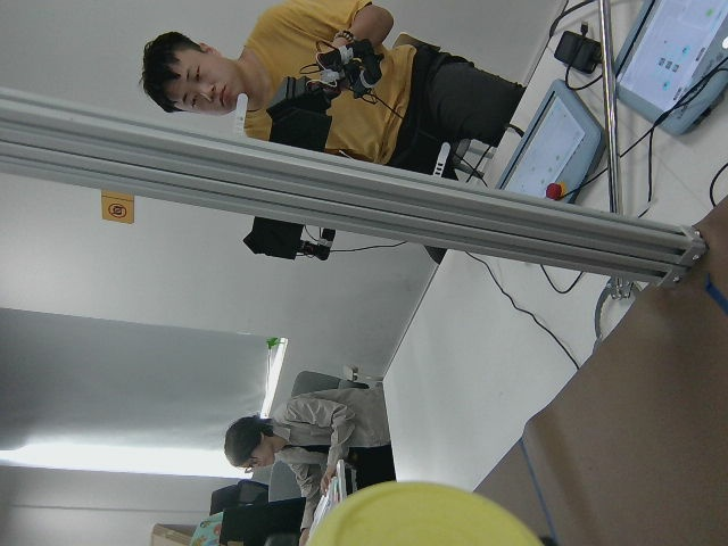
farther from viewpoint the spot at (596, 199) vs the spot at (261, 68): the spot at (261, 68)
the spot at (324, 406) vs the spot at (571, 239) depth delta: 1.90 m
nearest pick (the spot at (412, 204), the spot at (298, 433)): the spot at (412, 204)
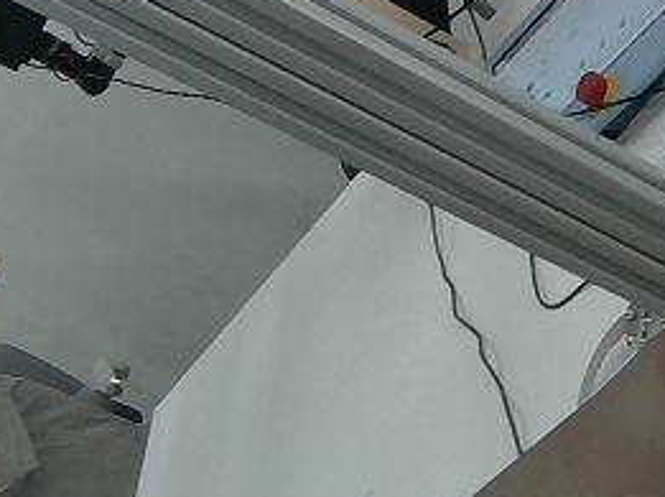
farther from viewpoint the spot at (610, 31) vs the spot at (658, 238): the spot at (610, 31)
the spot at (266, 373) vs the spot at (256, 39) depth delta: 1.02 m
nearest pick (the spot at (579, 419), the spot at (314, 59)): the spot at (314, 59)
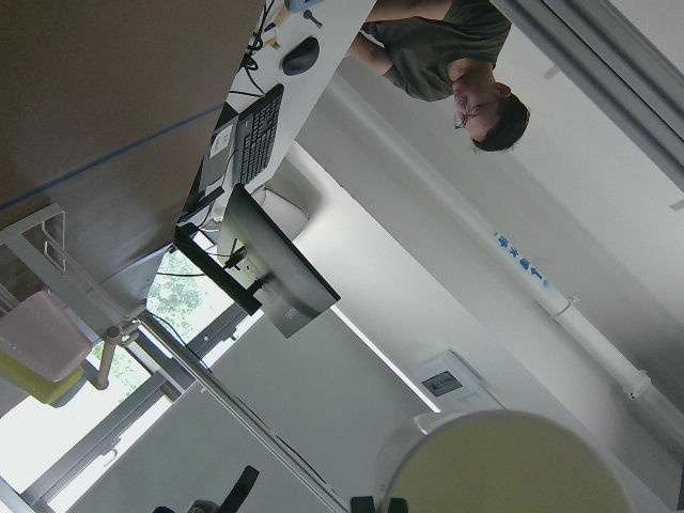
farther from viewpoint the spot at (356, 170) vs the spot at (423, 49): the spot at (356, 170)
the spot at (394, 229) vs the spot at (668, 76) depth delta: 1.98 m
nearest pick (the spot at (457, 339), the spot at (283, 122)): the spot at (283, 122)
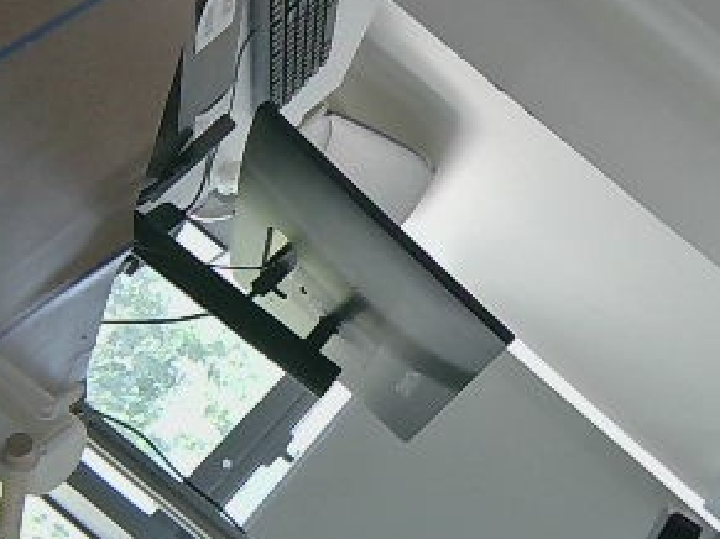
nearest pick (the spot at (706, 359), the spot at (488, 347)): the spot at (488, 347)
